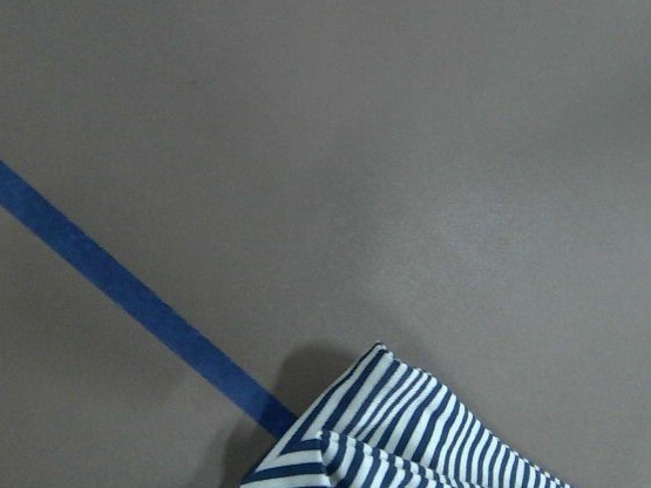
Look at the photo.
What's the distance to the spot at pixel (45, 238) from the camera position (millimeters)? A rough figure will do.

164 millimeters.

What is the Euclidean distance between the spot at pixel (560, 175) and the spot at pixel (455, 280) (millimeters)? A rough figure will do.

approx 70 millimeters

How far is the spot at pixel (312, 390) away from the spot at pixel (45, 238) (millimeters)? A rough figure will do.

Roughly 100 millimeters.

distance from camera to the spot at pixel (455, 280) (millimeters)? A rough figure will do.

The camera is 214 millimeters from the spot at pixel (455, 280).

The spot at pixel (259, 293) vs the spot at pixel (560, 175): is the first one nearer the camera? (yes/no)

Yes.

